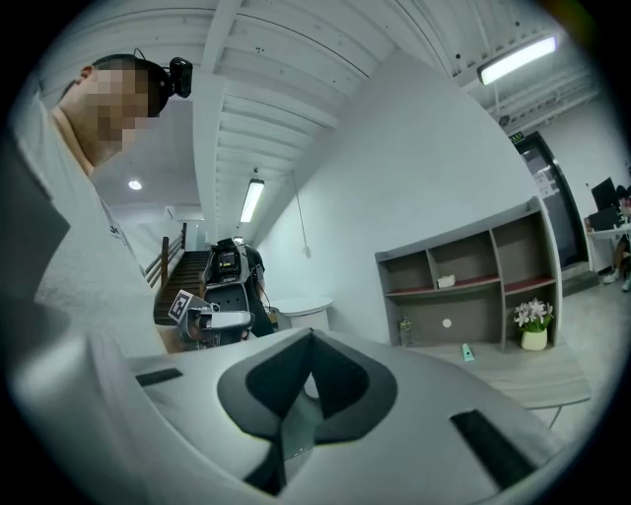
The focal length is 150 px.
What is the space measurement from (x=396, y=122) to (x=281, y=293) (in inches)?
110.18

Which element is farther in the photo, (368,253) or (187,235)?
(187,235)

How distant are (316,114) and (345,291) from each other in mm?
1669

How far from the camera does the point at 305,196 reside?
5.951 feet

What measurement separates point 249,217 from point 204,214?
0.857 m

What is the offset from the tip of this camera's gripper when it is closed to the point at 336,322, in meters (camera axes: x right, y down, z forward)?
(0.215, 0.674, 1.328)

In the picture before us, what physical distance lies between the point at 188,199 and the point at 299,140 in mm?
4447

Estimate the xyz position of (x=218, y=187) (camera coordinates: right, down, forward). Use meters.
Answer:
(-1.581, -1.021, 2.046)

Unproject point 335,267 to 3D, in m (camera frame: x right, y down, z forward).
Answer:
(0.186, 0.161, 1.418)

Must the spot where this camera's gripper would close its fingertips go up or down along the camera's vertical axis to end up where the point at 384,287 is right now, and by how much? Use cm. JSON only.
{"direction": "down", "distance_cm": 16.9}

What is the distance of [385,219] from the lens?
0.958 meters

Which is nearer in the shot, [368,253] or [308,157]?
[368,253]

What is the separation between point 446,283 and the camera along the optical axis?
0.563m

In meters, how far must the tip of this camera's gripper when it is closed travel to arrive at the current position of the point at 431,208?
0.935

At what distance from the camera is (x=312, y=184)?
1679 mm

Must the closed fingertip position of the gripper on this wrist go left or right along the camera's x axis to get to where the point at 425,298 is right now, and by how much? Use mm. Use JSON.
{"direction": "right", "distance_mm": 637}

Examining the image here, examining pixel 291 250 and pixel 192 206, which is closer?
pixel 291 250

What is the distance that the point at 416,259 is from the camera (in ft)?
2.560

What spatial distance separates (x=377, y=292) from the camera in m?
1.044

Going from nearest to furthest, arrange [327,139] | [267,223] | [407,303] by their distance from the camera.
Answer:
[407,303], [327,139], [267,223]

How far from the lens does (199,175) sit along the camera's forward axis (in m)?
1.451

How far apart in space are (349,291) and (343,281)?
107 millimetres

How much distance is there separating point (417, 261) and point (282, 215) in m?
2.128

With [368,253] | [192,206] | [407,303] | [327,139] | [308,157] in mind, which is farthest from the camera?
[192,206]

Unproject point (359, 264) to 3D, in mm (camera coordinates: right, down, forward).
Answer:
(348, 111, 1177)

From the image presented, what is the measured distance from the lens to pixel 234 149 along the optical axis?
149.0 cm

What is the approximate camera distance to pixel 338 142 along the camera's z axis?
1.265m
